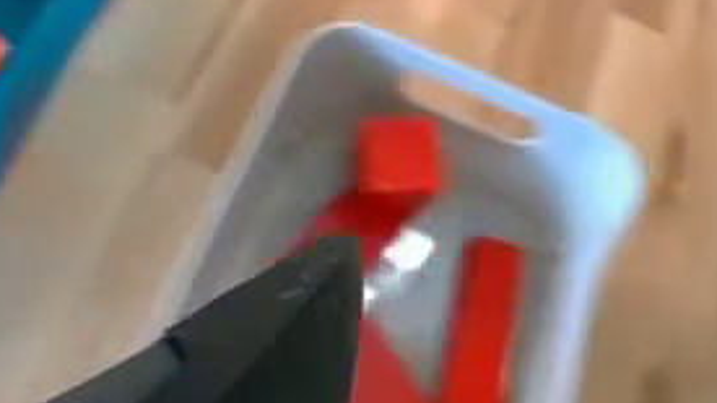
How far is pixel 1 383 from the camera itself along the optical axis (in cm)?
32.2

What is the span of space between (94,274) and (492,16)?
0.22 meters

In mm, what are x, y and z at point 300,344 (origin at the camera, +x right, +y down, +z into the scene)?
(-5, 14, 84)

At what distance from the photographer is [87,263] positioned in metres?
0.34

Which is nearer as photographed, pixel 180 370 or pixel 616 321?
pixel 180 370

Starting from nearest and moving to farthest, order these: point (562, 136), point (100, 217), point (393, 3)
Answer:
point (562, 136), point (100, 217), point (393, 3)

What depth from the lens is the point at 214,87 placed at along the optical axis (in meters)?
0.38

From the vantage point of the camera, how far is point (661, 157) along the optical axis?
410 millimetres

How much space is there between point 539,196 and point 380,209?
73mm

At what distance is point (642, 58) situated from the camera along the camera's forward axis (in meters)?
0.43

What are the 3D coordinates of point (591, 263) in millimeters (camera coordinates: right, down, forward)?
(91, 24, 321)

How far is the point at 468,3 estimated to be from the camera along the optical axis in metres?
0.42

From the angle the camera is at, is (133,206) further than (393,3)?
No

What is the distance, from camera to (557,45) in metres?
0.42

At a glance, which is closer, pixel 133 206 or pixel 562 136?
pixel 562 136

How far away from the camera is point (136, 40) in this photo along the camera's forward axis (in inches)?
14.95

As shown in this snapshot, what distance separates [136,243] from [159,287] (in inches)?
0.80

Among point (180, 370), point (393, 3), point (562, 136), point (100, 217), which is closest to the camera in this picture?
point (180, 370)

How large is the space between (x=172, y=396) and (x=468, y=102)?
0.30 m

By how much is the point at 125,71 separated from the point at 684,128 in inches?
10.71

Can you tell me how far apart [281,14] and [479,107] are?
0.11 metres

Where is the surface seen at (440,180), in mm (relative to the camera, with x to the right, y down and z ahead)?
(31, -8, 311)

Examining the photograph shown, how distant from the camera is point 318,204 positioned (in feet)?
1.20
